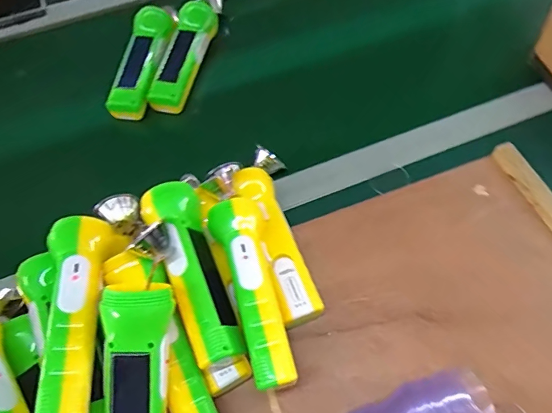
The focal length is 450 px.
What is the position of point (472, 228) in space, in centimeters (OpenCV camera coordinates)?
(20.7, 2.3, 45.6)

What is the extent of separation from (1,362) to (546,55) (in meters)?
0.643

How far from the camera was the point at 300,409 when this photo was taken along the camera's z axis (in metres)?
0.384

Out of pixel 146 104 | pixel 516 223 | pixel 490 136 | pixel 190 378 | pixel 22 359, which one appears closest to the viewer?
pixel 190 378

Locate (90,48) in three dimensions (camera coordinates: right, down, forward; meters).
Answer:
(-0.279, -0.237, 0.709)

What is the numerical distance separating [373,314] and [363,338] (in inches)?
0.99

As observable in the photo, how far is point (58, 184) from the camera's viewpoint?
0.683 m

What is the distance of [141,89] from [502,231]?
1.491 feet

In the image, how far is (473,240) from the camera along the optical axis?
0.449 meters

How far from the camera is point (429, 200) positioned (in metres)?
0.474

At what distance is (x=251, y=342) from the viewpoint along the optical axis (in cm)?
34.1

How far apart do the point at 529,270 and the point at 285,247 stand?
24.3 cm

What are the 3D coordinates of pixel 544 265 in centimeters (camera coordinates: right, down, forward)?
(26.6, 5.9, 42.2)

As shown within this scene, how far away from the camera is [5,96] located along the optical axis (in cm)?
72.8

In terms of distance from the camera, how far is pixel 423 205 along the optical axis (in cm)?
47.2

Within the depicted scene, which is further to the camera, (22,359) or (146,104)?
(146,104)

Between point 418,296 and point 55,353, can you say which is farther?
point 418,296

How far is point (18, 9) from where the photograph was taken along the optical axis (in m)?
0.662

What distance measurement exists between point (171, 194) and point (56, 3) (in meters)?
0.474

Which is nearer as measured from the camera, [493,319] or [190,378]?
[190,378]

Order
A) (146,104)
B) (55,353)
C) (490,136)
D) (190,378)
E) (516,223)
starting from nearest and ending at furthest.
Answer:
(55,353)
(190,378)
(516,223)
(490,136)
(146,104)

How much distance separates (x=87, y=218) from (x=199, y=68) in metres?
0.318

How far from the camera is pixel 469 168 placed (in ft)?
1.607
